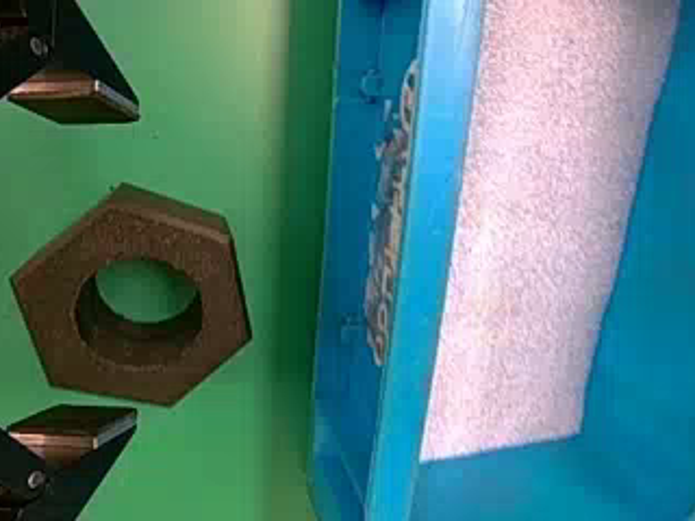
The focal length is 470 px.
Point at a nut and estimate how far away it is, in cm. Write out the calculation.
Pixel: (111, 354)
Edge pixels: (47, 375), (226, 231)
Apparent size = √((226 - 47)² + (375 - 231)²) = 230 px
Physical size ≈ 9.5 cm
Distance from the camera = focal length × physical size / apparent size = 470 × 9.5 / 230 = 19.4 cm
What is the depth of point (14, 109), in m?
0.205
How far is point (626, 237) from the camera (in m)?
0.319
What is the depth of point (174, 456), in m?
0.277
